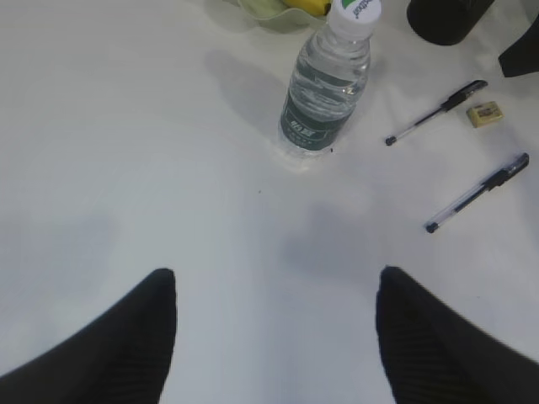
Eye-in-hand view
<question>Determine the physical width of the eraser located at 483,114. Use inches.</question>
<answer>The true width of the eraser located at 483,114 is 1.0 inches.</answer>
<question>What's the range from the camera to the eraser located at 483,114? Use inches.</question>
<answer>The estimated depth of the eraser located at 483,114 from the camera is 18.0 inches.</answer>
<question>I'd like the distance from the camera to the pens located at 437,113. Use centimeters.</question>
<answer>The pens located at 437,113 appears at a camera distance of 45.8 centimeters.</answer>
